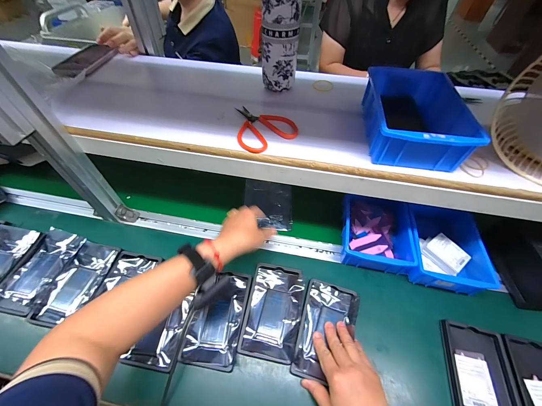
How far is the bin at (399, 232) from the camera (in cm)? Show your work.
Edges: (379, 199), (379, 270)
Actual size parallel to the image plane: about 15.3 cm
Size in the image = 270 - 199 = 71 px
Focal length: about 240 px
Distance = focal length * actual size / size in the image = 240 * 15.3 / 71 = 51.7 cm
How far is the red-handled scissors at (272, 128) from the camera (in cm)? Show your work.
Edges: (235, 110), (297, 126)
Actual size parallel to the image plane: about 10.8 cm
Size in the image = sqrt((297 - 235)^2 + (126 - 110)^2) = 64 px
Distance = focal length * actual size / size in the image = 240 * 10.8 / 64 = 40.5 cm
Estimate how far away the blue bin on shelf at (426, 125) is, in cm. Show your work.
Edges: (366, 136), (489, 136)
Actual size parallel to the image plane: about 19.9 cm
Size in the image = 489 - 366 = 123 px
Distance = focal length * actual size / size in the image = 240 * 19.9 / 123 = 38.8 cm
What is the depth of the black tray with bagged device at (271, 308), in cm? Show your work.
Edges: (284, 268), (263, 359)
Actual size parallel to the image plane: about 17.2 cm
Size in the image = sqrt((284 - 263)^2 + (359 - 268)^2) = 93 px
Distance = focal length * actual size / size in the image = 240 * 17.2 / 93 = 44.4 cm
